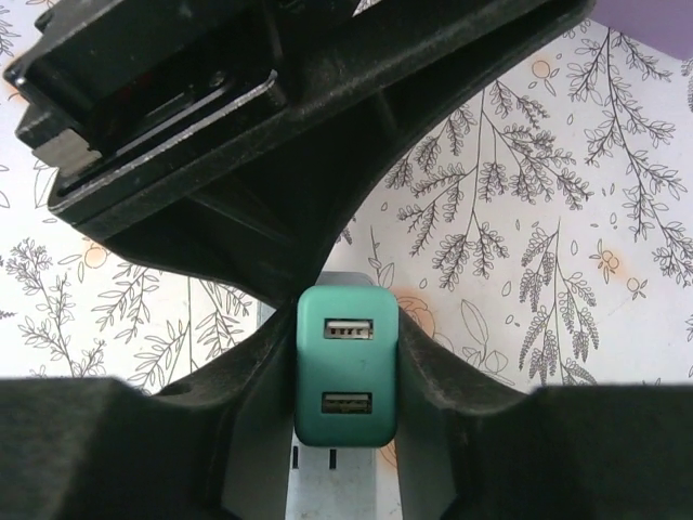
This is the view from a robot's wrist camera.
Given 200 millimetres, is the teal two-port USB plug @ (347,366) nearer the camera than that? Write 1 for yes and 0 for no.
1
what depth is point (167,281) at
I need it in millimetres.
180
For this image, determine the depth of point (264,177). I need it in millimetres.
100
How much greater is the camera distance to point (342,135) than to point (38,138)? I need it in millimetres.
25
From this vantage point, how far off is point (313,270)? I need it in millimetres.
134
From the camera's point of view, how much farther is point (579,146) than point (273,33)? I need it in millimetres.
124
